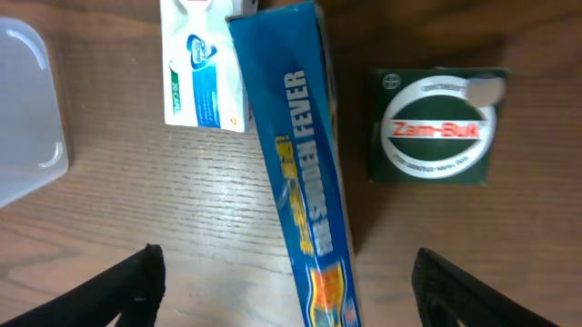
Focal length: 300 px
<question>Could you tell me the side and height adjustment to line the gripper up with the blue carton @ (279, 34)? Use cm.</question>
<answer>left by 0.2 cm; up by 6.9 cm</answer>
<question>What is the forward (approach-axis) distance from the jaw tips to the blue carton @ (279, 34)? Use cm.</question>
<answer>about 1.1 cm</answer>
